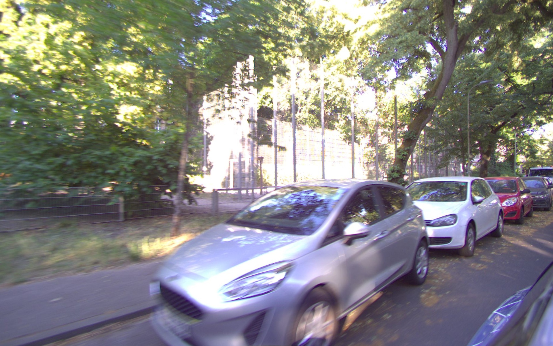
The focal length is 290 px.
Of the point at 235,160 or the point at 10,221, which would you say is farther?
the point at 235,160

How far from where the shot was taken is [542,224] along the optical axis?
8501 millimetres

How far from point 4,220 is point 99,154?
7.06 ft

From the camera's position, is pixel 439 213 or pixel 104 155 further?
pixel 104 155

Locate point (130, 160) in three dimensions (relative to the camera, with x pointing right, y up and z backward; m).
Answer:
(-4.12, 0.25, -8.26)

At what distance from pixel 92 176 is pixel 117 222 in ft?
4.09

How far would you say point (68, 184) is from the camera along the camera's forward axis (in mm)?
7735

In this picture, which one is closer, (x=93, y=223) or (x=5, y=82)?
(x=93, y=223)

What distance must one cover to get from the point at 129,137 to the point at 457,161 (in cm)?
2823

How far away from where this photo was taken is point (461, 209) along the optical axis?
536 centimetres

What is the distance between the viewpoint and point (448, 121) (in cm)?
2008

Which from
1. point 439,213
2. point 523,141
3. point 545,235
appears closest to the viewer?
point 439,213

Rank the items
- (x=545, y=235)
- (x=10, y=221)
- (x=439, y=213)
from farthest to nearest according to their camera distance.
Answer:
(x=545, y=235), (x=10, y=221), (x=439, y=213)

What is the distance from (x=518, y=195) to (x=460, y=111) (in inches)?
526

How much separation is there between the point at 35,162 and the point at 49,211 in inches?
47.3

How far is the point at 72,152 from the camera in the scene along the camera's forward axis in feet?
24.0

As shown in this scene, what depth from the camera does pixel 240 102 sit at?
5611 millimetres

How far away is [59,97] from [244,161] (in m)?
7.10

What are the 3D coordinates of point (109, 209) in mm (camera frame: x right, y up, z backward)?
(-4557, -1071, -7984)

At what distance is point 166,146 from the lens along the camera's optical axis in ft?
27.7

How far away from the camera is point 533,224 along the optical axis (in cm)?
852

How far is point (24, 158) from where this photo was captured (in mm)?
6206

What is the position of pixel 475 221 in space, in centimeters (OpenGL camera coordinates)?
(403, -100, -567)
